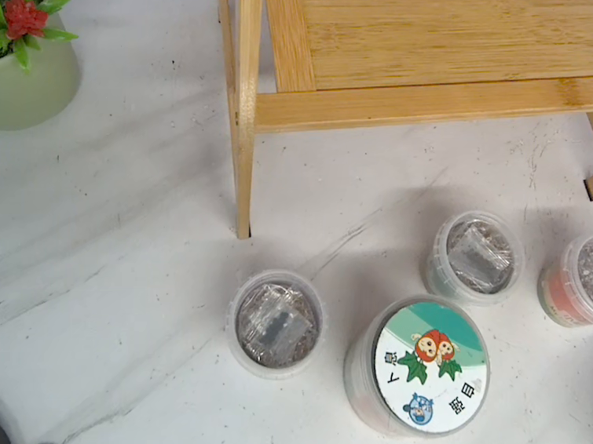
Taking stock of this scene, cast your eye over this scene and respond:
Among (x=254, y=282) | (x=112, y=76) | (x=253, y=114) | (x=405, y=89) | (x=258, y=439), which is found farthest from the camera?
(x=112, y=76)

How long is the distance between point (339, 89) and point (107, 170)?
0.799 ft

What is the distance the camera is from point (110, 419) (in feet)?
1.32

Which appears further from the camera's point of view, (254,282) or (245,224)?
(245,224)

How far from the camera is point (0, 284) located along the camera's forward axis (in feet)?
1.39

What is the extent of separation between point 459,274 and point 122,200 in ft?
0.91

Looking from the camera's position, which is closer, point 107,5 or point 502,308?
point 502,308

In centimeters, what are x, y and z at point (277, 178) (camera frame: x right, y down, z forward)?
(-1.6, -3.8, 47.2)

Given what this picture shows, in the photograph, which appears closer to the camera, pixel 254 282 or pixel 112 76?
pixel 254 282

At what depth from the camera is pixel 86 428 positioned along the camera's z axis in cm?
39.8

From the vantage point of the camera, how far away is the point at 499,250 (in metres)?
0.41

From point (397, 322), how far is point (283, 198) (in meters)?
0.16

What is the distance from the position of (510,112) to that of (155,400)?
0.31m

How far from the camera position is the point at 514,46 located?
0.33 meters

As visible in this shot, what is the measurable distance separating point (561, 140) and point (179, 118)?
375 millimetres

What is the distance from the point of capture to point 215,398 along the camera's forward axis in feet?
1.35

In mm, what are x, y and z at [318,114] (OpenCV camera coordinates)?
(13, -57, 293)

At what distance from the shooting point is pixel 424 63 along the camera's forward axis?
31.5 centimetres

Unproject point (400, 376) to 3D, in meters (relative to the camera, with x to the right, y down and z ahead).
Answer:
(0.068, 0.091, 0.344)

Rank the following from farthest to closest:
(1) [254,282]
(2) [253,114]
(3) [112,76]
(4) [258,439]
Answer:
1. (3) [112,76]
2. (4) [258,439]
3. (1) [254,282]
4. (2) [253,114]

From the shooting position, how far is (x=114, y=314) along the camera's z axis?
0.42 meters

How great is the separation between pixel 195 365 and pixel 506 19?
32.4 centimetres

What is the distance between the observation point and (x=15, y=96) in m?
0.41
